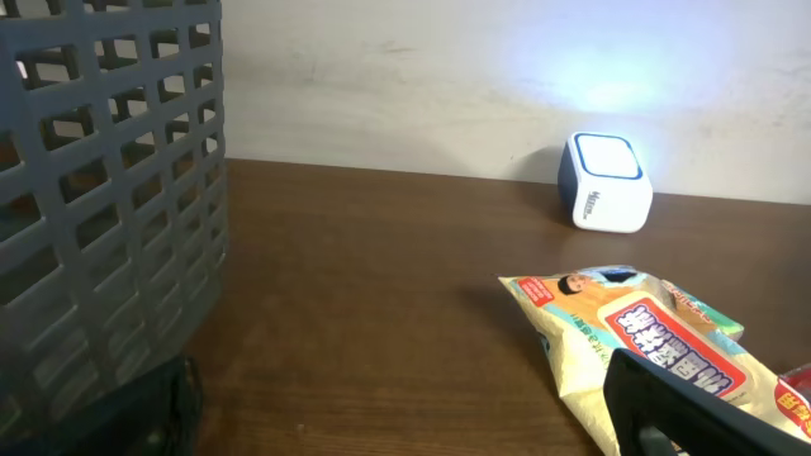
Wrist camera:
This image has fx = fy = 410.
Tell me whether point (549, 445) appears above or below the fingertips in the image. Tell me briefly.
Point (549, 445) appears below the fingertips in the image.
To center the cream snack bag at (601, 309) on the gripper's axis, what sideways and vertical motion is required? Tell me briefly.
Go 148 mm to the right and 119 mm down.
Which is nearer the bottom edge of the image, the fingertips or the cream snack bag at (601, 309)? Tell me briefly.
The fingertips are nearer the bottom of the image than the cream snack bag at (601, 309).
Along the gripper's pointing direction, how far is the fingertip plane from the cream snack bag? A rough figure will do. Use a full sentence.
The remaining forward travel before the fingers are even with the cream snack bag is 181 mm.
